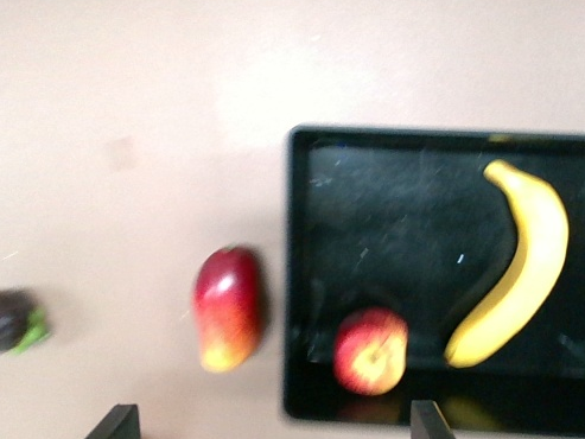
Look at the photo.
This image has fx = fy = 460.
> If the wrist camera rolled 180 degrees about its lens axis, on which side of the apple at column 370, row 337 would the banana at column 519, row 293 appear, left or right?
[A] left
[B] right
[A]
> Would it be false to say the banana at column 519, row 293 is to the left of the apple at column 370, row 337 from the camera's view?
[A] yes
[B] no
[A]
